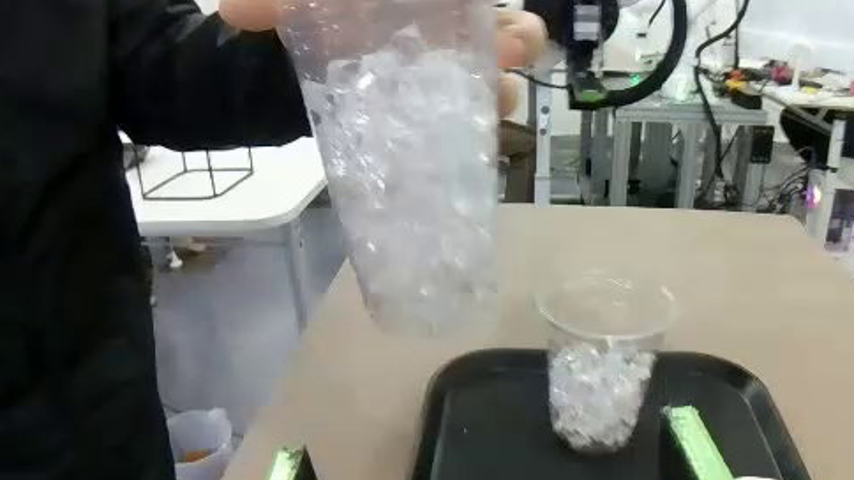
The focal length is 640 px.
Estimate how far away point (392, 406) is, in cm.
47.6
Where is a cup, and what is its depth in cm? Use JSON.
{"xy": [613, 350], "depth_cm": 37.2}
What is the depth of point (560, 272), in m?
0.683
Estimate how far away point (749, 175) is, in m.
2.352
